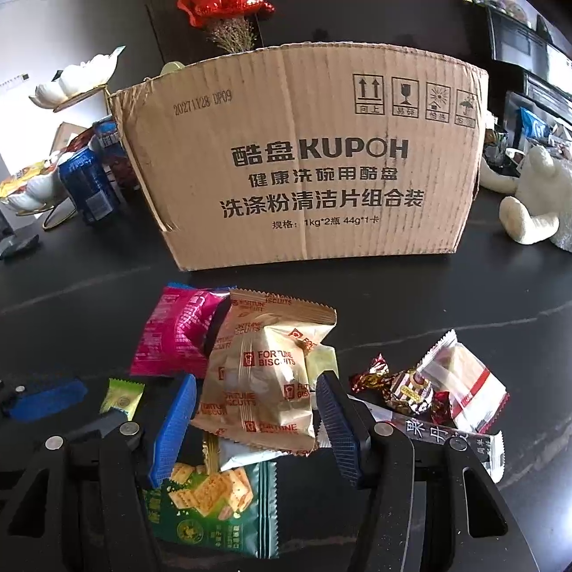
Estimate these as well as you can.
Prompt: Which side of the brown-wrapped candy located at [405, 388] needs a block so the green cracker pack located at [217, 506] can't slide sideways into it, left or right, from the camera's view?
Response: left

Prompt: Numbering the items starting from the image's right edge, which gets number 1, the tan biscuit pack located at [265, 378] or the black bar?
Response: the black bar

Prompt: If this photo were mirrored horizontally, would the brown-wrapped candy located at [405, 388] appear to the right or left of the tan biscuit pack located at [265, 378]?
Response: left

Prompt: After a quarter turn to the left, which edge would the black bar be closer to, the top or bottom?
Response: top

